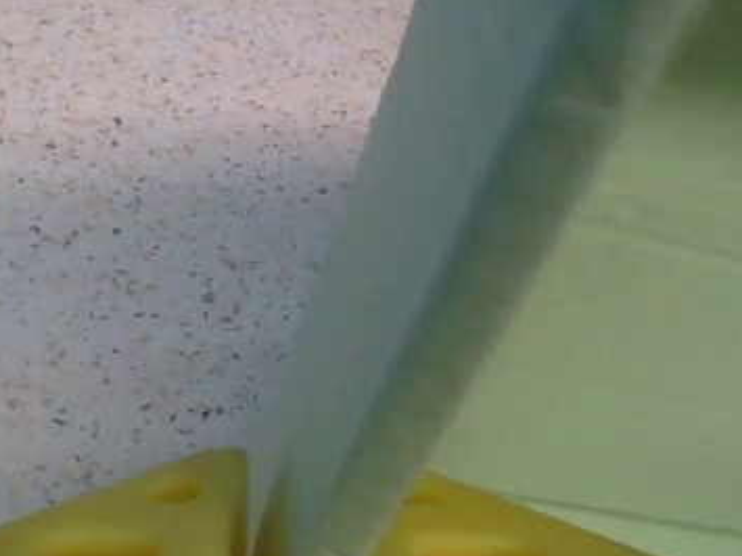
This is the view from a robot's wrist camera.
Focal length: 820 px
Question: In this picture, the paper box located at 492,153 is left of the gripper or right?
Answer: right

